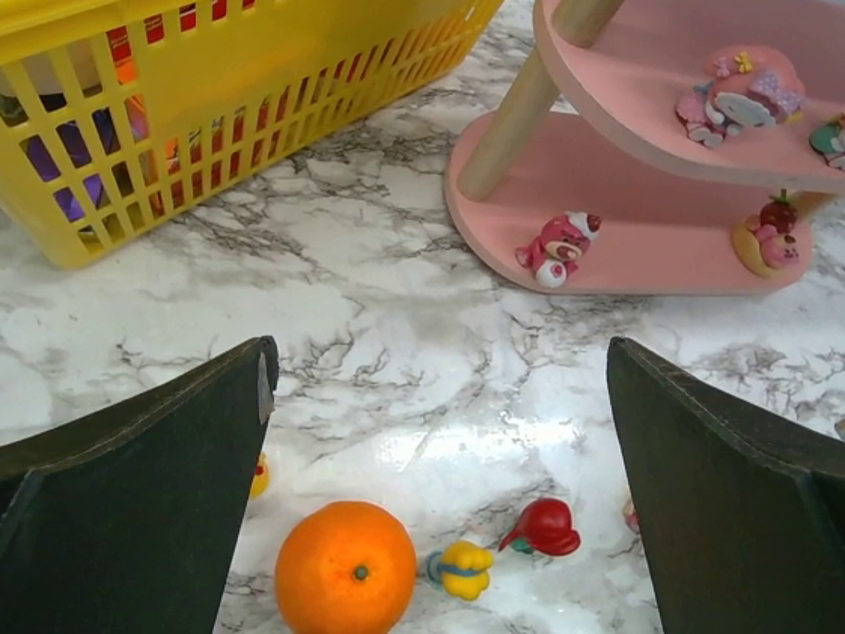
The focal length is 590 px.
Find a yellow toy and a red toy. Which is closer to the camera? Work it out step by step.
Yellow toy: at (458, 569), depth ≈ 33.6 cm
Red toy: at (567, 235), depth ≈ 42.4 cm
Comparison: 33.6 < 42.4
Closer to the camera: yellow toy
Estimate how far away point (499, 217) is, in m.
0.475
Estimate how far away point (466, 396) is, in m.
0.433
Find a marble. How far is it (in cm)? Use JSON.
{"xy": [442, 396], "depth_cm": 42.6}
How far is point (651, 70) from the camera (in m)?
0.351
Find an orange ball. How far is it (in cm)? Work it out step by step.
Position in the image: (345, 573)
Endpoints: (276, 567), (416, 567)
Span in the image = 416 - 276 = 140 px
Real span ≈ 7.4 cm
Distance from the camera = focal length * real span / span in the image = 590 * 7.4 / 140 = 31.2 cm
